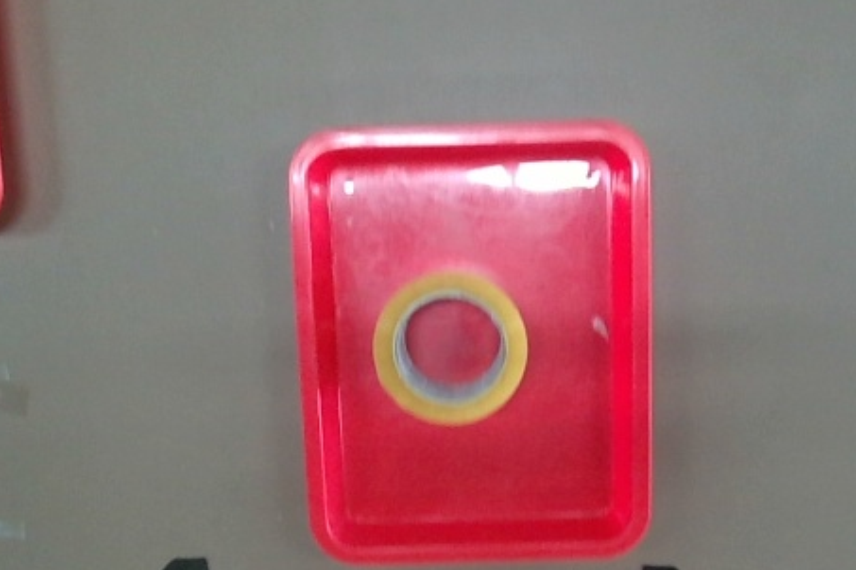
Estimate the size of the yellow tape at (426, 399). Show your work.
Physical size ≈ 11.1 cm
Edges: (397, 293), (505, 402)
Size in pixels = sqrt((505 - 397)^2 + (402 - 293)^2) = 153 px
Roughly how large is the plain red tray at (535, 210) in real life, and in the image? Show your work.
Physical size ≈ 33.2 cm
Edges: (467, 127), (483, 557)
Size in pixels = sqrt((483 - 467)^2 + (557 - 127)^2) = 430 px
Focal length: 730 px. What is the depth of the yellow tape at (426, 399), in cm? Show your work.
Depth = focal length * physical size / size in pixels = 730 * 11.1 / 153 = 53.0 cm
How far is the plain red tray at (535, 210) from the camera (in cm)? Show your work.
Depth = focal length * physical size / size in pixels = 730 * 33.2 / 430 = 56.4 cm
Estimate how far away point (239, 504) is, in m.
0.600
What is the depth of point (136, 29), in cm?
55.5
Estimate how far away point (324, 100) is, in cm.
56.1
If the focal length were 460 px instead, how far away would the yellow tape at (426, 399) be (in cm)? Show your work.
Depth = focal length * physical size / size in pixels = 460 * 11.1 / 153 = 33.4 cm
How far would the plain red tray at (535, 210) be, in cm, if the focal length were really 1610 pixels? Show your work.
Depth = focal length * physical size / size in pixels = 1610 * 33.2 / 430 = 124.3 cm
